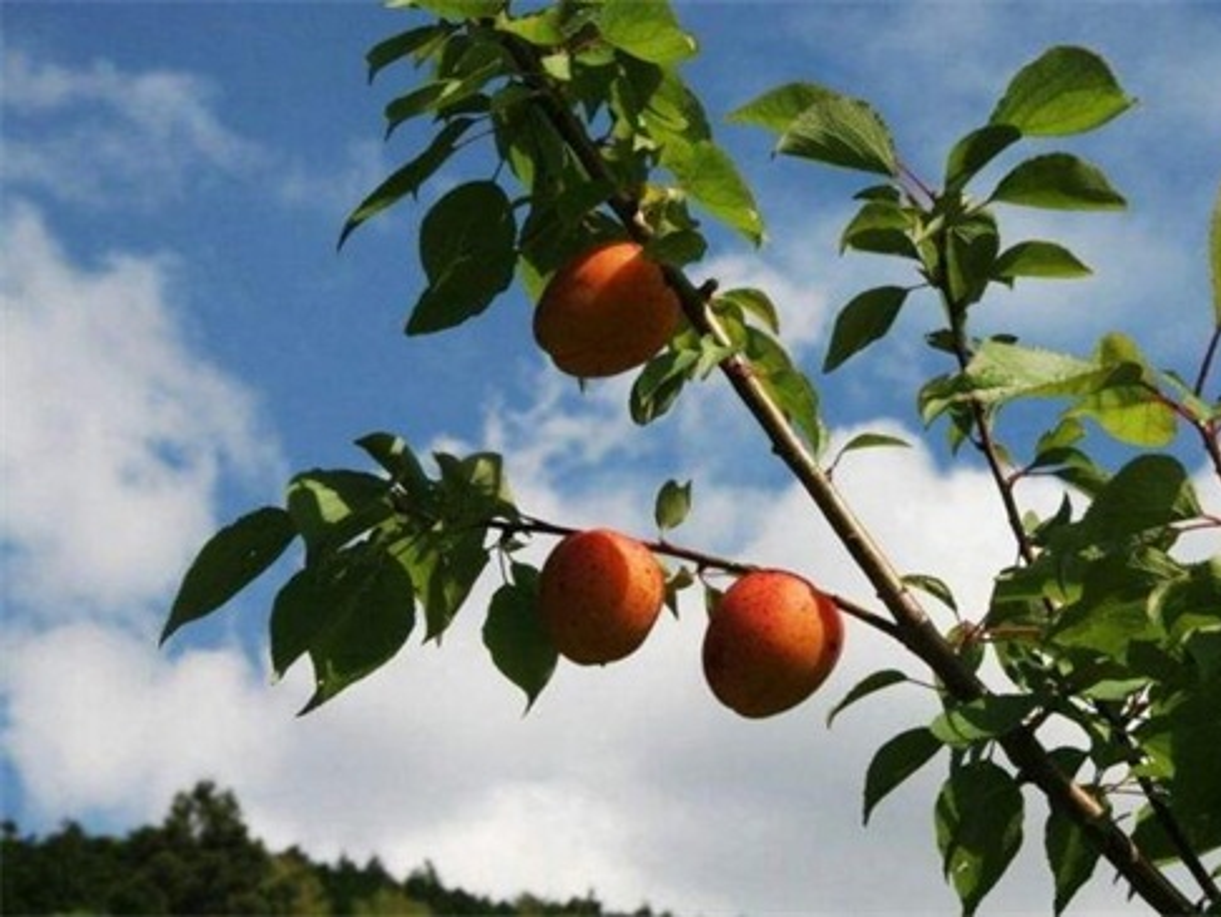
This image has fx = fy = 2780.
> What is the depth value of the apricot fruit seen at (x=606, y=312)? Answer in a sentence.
Looking through the camera, the apricot fruit seen at (x=606, y=312) is about 93.4 cm away.
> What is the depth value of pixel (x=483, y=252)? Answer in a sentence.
Looking through the camera, pixel (x=483, y=252) is about 97.7 cm away.
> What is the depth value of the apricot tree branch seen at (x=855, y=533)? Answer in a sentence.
Looking through the camera, the apricot tree branch seen at (x=855, y=533) is about 93.6 cm away.
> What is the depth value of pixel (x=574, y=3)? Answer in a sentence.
Looking through the camera, pixel (x=574, y=3) is about 93.4 cm away.
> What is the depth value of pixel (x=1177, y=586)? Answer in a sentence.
Looking through the camera, pixel (x=1177, y=586) is about 84.5 cm away.
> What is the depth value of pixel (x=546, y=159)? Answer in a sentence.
Looking through the camera, pixel (x=546, y=159) is about 96.9 cm away.
